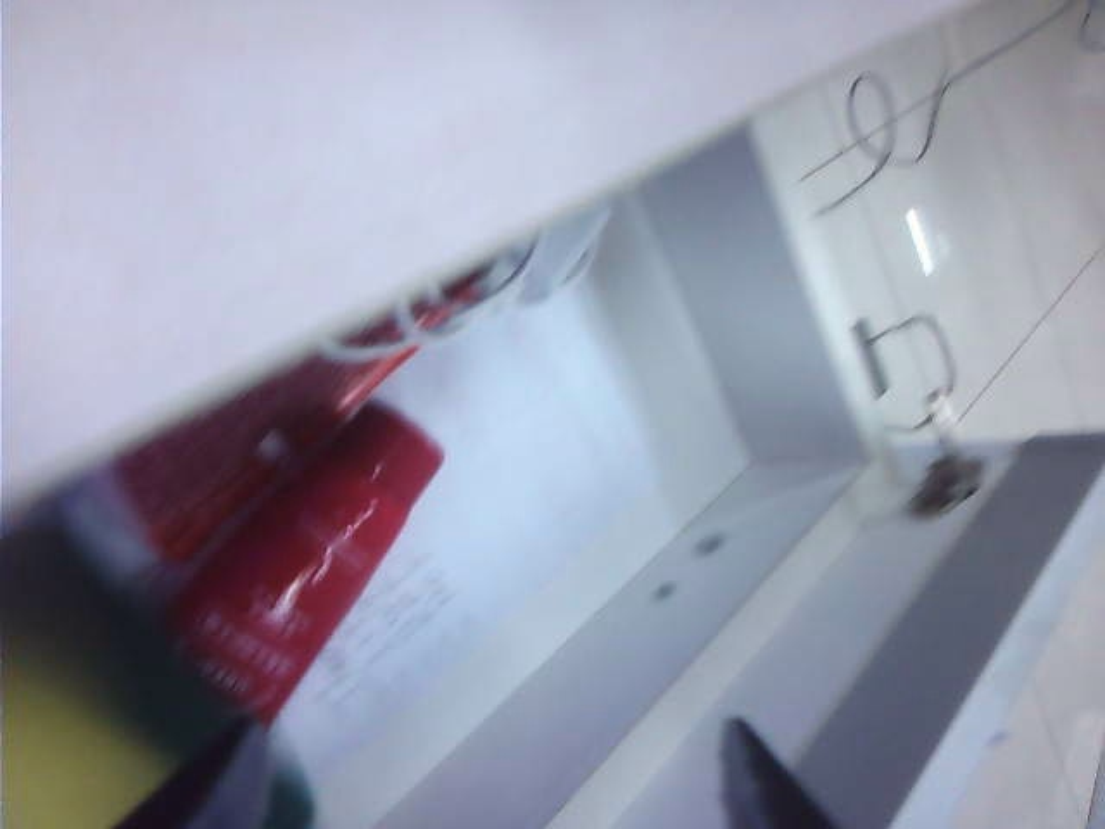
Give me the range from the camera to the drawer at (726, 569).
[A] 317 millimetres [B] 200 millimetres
A
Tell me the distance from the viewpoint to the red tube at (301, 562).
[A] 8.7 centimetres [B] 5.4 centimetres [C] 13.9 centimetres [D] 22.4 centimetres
D
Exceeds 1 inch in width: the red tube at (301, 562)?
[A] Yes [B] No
A
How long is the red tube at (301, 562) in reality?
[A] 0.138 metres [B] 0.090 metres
B
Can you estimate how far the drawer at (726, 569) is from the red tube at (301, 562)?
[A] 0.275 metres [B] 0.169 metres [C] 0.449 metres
B
